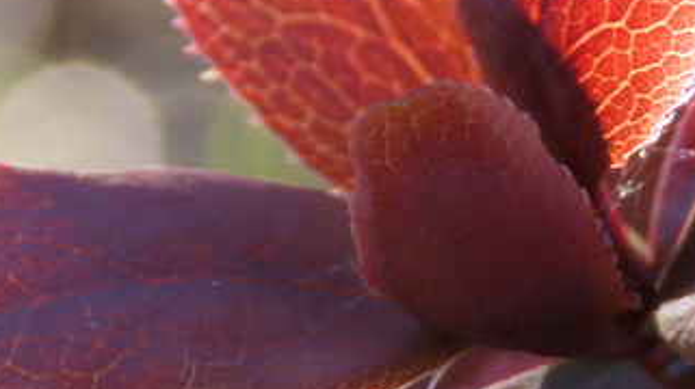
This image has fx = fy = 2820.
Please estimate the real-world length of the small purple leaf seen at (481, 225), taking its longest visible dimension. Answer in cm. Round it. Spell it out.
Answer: one centimetre
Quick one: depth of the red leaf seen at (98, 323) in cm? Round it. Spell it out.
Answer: nine centimetres
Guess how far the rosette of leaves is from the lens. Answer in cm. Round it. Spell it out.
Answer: nine centimetres
